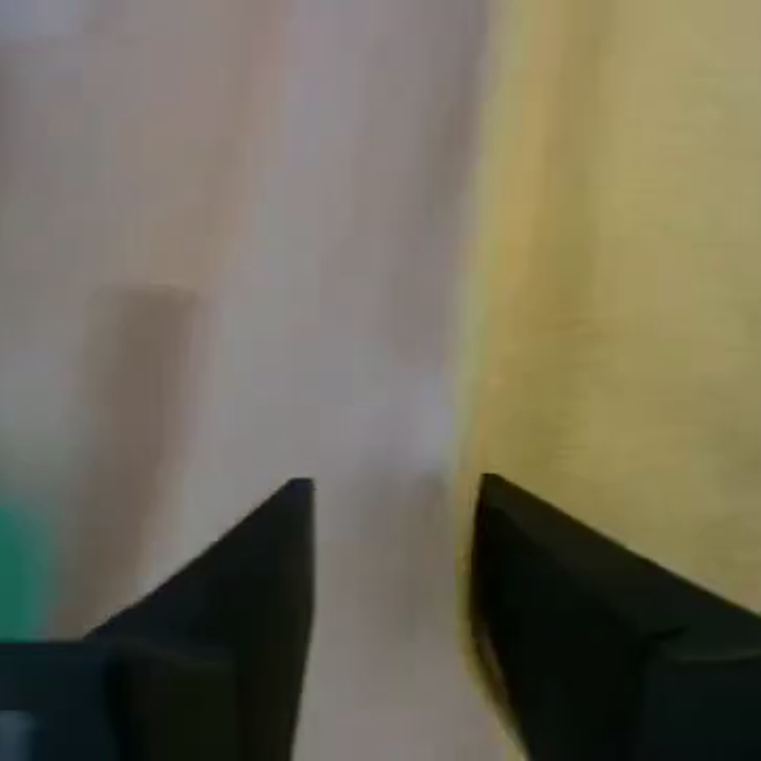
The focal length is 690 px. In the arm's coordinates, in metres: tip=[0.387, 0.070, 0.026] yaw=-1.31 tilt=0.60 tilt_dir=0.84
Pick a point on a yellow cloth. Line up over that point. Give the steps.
Yellow cloth: pixel (730, 387)
Going straight down, the gripper lands at: (433, 502)
Offset right in the image ≈ 0.055 m
Offset up in the image ≈ 0.020 m
Image right, in the arm's axes = (cos(yaw), sin(yaw)) = (cos(-1.31), sin(-1.31)) = (0.258, -0.966)
Image up, in the arm's axes = (-sin(yaw), cos(yaw)) = (0.966, 0.258)
Move = offset right × image right + offset up × image up = 0.055 × (0.258, -0.966) + 0.020 × (0.966, 0.258) = (0.034, -0.048) m
New position = tip + move = (0.387, 0.070) + (0.034, -0.048) = (0.421, 0.022) m
Length of the move = √(0.034² + (-0.048)²) = 0.059 m
Lined up to begin with (within 0.02 m)? 0.059 ≥ 0.02, so no
